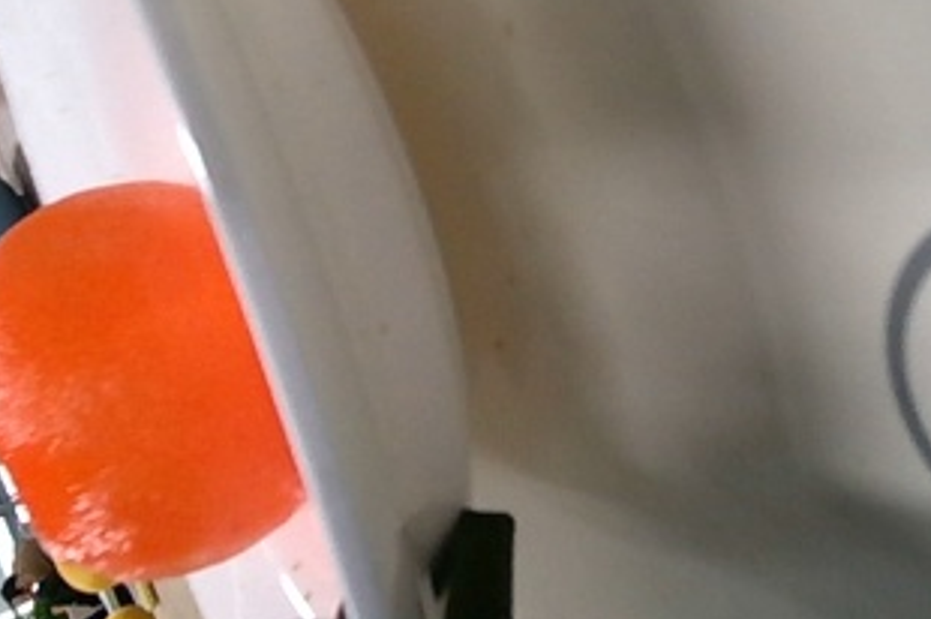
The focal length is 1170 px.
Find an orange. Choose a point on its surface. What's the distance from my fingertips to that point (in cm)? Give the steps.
Where the fingertips would meet: pixel (444, 584), depth ≈ 16.4 cm
Orange: pixel (124, 383), depth ≈ 18.1 cm
Ahead = object depth - fingertip depth = 18.1 - 16.4 = 1.7 cm
Right of the fingertips ≈ -5.1 cm
Down from the fingertips ≈ -2.5 cm
Straight-line distance = √(ahead² + right² + down²) = √(1.7² + (-5.1)² + (-2.5)²) = 5.9 cm
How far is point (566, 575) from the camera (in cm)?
18.6
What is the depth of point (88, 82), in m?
0.27
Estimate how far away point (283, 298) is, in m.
0.11
